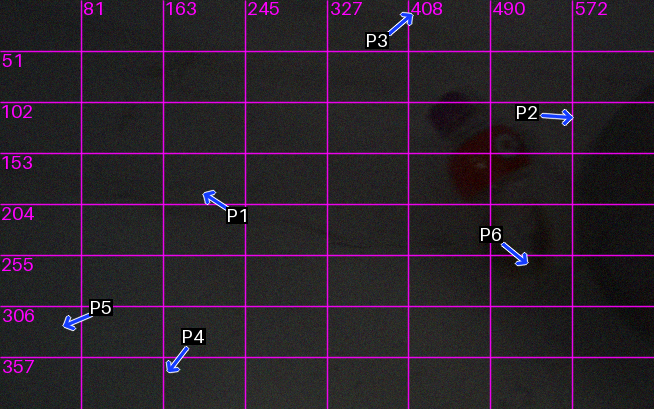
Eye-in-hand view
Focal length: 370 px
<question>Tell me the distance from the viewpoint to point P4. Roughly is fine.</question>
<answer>Around 11 inches.</answer>
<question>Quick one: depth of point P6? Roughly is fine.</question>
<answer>Around 10 inches.</answer>
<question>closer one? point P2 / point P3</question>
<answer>Closer: point P2</answer>
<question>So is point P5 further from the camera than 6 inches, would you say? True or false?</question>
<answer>true</answer>
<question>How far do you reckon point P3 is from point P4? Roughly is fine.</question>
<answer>About 13 inches apart.</answer>
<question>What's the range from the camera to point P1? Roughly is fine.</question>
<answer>Roughly 12 inches.</answer>
